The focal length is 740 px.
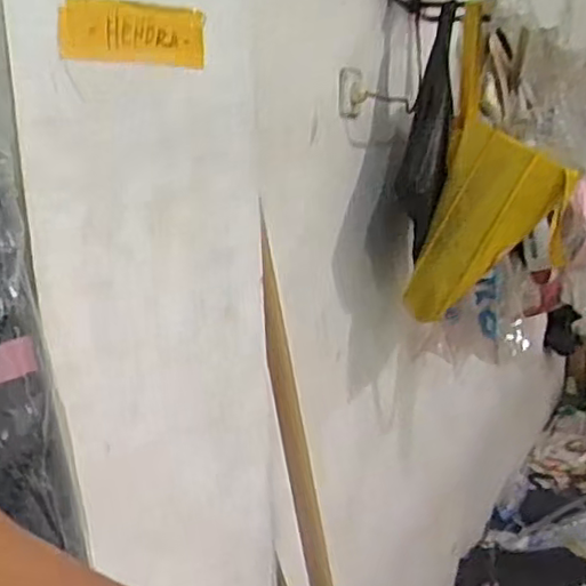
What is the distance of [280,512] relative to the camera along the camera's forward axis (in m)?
1.121

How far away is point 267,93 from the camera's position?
127.1 centimetres

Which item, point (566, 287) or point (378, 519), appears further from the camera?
point (566, 287)

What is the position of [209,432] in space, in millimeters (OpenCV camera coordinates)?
(-105, 176, 931)

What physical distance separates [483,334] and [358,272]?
307 mm

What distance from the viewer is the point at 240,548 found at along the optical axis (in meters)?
1.023

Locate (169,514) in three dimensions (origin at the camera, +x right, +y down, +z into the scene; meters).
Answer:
(-0.145, 0.261, 0.868)

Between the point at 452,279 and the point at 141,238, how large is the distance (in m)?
0.771

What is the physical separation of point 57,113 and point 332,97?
694mm

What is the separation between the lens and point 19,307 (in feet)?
1.990

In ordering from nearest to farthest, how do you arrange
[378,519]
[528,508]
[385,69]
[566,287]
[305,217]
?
1. [305,217]
2. [385,69]
3. [378,519]
4. [566,287]
5. [528,508]

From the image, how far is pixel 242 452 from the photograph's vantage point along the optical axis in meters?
1.021

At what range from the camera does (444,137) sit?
1410 mm

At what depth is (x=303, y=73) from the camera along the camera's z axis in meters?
1.268

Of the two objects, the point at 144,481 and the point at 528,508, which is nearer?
the point at 144,481

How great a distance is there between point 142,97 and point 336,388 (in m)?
0.919

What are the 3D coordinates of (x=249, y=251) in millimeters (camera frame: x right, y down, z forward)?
(-57, -54, 983)

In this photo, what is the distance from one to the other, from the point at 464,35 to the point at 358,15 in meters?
0.225

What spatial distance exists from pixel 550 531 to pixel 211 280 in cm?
213.5

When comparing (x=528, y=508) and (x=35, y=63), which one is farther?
(x=528, y=508)

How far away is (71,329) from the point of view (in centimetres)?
73.0

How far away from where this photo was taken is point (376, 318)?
167.3 centimetres

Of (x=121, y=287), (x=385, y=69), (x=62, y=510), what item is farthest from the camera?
(x=385, y=69)
